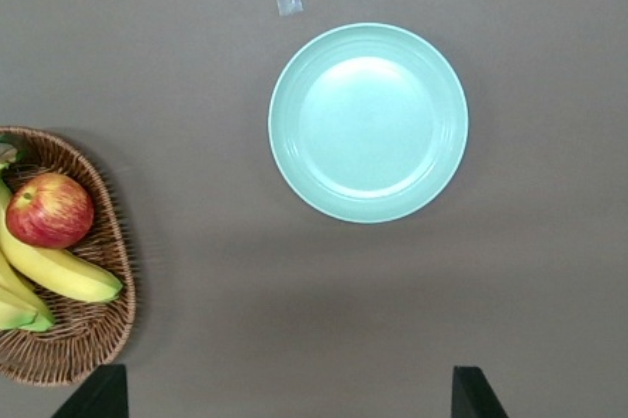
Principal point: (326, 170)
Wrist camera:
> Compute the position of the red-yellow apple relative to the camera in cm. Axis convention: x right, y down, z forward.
[-26.7, 3.7, 52.7]
